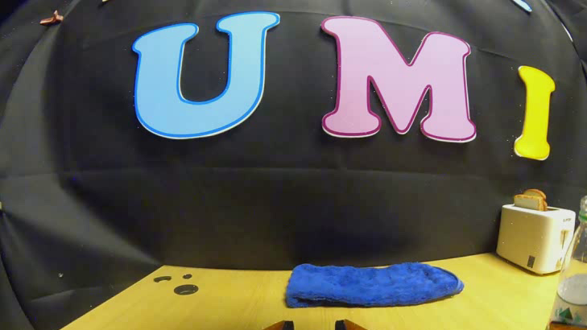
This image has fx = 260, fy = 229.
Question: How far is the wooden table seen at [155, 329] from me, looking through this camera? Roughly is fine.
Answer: 28 cm

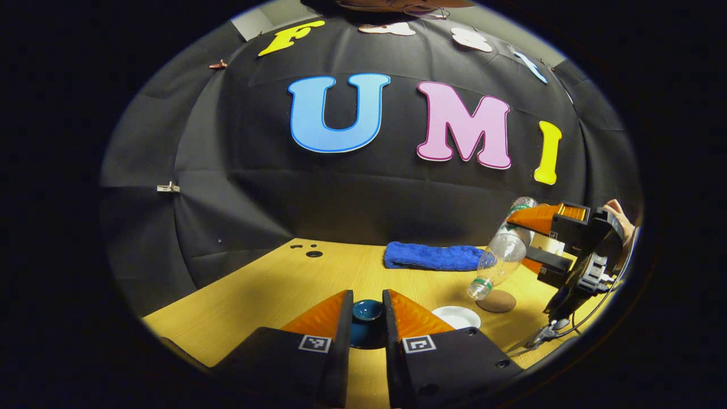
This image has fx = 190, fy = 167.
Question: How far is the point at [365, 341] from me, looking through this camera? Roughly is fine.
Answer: 9 cm

